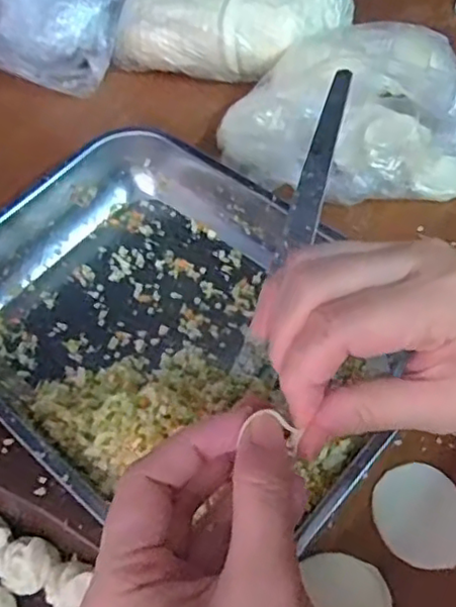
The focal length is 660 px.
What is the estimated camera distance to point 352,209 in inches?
16.03

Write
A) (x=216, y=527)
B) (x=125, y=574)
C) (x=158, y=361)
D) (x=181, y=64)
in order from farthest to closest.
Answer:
(x=181, y=64)
(x=158, y=361)
(x=216, y=527)
(x=125, y=574)

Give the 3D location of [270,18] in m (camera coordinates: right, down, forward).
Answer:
(0.030, -0.198, 0.460)

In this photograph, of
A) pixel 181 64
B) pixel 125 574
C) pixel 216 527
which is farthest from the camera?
pixel 181 64

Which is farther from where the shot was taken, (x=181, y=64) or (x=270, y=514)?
(x=181, y=64)

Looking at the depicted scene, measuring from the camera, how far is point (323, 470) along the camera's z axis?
0.288 metres

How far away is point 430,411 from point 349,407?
0.099 ft

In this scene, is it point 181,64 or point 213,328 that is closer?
point 213,328

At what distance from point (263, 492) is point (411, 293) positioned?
0.270 ft

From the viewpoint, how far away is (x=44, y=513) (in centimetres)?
30.3

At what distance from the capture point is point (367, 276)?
0.229 m

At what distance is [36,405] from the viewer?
34.2cm

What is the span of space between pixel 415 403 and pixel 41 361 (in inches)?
8.77

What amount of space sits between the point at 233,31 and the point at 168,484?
34.1cm

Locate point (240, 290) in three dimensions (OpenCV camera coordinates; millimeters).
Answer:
(7, -8, 385)

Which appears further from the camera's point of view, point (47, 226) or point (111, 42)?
point (111, 42)

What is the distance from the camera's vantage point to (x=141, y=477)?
0.222 metres

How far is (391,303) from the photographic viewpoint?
0.219m

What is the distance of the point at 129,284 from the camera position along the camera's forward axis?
1.312 feet

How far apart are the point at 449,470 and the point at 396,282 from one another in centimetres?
13.6

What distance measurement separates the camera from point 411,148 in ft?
1.322

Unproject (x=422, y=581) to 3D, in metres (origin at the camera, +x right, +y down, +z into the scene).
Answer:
(0.087, 0.125, 0.288)

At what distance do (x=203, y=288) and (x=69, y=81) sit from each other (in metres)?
0.228
